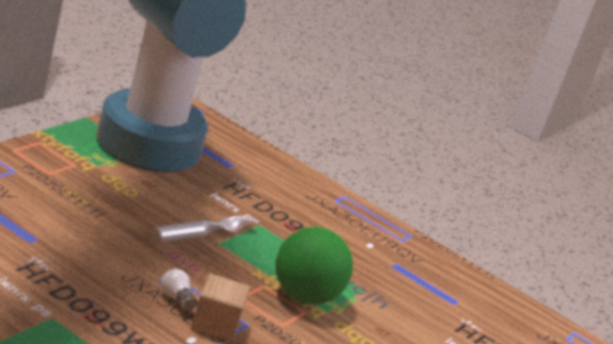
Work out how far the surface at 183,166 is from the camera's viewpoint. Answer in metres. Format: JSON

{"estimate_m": 1.095}

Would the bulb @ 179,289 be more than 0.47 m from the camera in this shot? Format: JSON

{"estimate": true}

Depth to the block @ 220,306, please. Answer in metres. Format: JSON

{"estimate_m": 0.897}

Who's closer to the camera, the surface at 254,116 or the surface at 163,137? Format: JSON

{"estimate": "surface at 163,137"}

